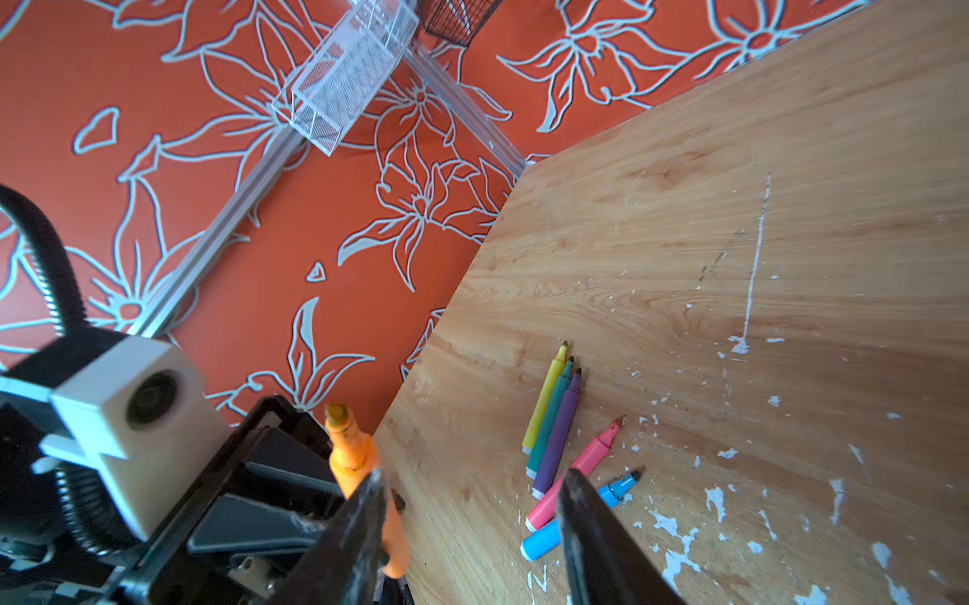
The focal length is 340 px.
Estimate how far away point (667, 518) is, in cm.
23.7
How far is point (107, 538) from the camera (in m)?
0.144
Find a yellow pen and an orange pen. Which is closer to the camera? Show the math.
Yellow pen: at (556, 366), depth: about 37.9 cm
Orange pen: at (355, 459), depth: about 10.9 cm
Comparison: 10.9 < 37.9
Closer: orange pen
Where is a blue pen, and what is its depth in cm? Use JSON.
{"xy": [543, 540], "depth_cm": 28.4}
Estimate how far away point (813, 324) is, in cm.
23.1
